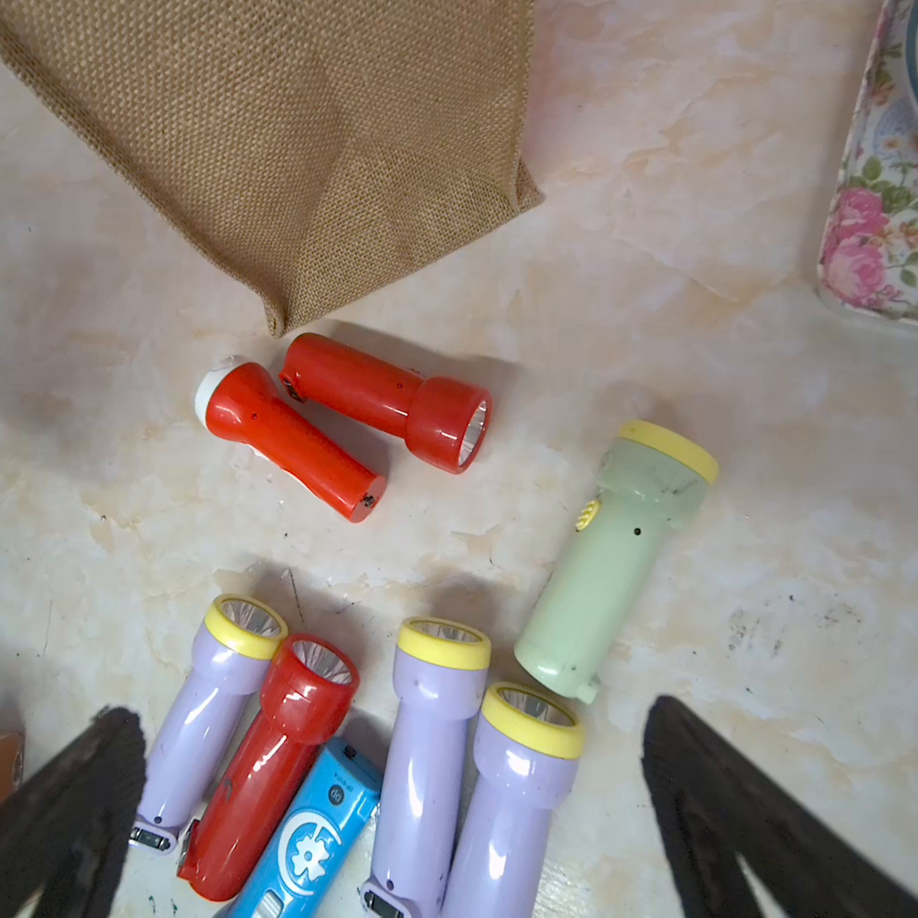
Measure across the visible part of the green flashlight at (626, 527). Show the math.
True size ≈ 12.1 cm
Edges: (541, 681), (678, 434)
Apparent size = √((678 - 541)² + (681 - 434)²) = 282 px
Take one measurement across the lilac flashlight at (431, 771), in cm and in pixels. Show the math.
True size ≈ 3.5 cm
Edges: (387, 764), (462, 777)
Apparent size = √((462 - 387)² + (777 - 764)²) = 76 px
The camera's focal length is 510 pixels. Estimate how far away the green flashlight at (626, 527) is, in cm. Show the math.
Depth = focal length · true size / apparent size = 510 · 12.1 / 282 = 21.9 cm
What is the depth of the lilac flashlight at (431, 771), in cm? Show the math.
Depth = focal length · true size / apparent size = 510 · 3.5 / 76 = 23.5 cm
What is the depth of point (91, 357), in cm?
38.9
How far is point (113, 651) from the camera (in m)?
0.333
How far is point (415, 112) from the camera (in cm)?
24.0
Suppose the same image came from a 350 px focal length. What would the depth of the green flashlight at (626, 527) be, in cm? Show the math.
Depth = focal length · true size / apparent size = 350 · 12.1 / 282 = 15.0 cm
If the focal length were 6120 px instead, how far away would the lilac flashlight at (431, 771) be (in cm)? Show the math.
Depth = focal length · true size / apparent size = 6120 · 3.5 / 76 = 281.8 cm
